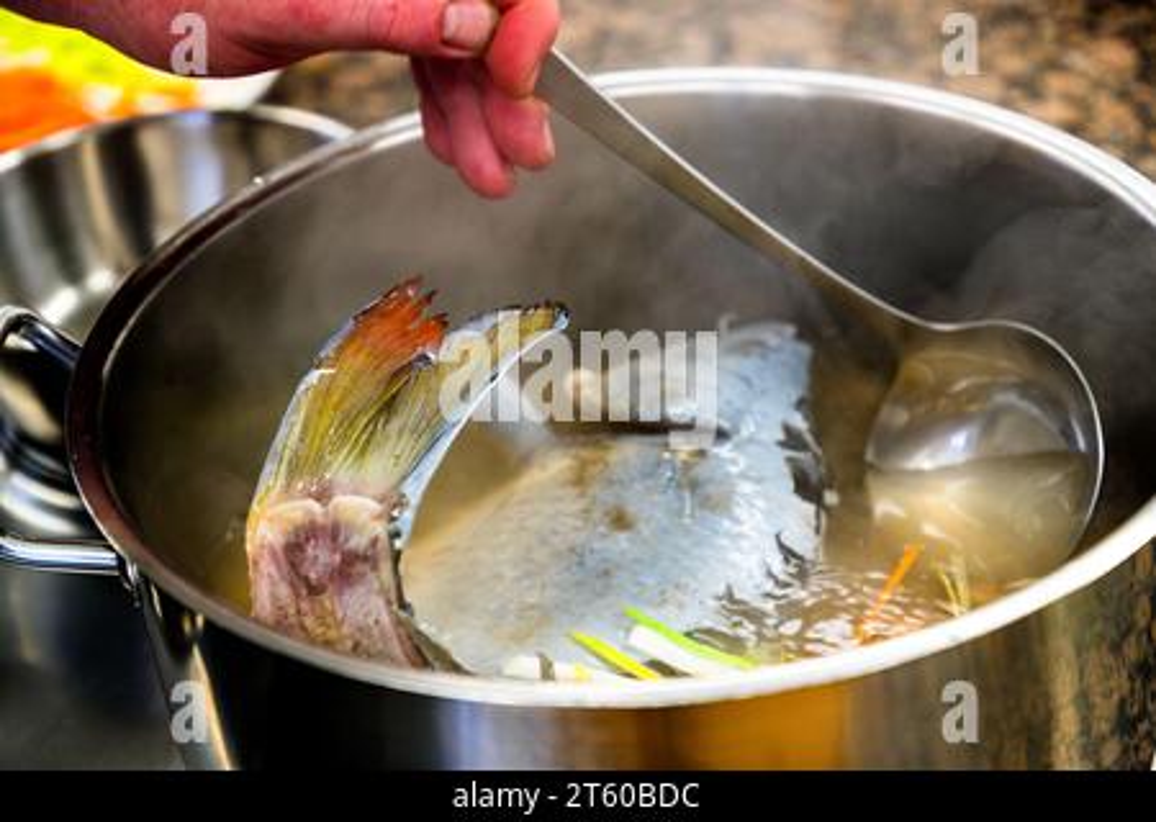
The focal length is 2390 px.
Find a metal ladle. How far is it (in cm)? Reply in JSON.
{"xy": [923, 355], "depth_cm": 85.6}
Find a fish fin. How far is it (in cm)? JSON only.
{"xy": [394, 396], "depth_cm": 72.9}
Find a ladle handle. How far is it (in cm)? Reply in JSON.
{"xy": [697, 186], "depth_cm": 81.2}
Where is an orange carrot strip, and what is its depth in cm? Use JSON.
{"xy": [890, 589], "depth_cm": 81.4}
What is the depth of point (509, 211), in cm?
89.8
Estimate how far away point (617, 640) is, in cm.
75.5
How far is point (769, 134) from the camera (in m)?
0.87
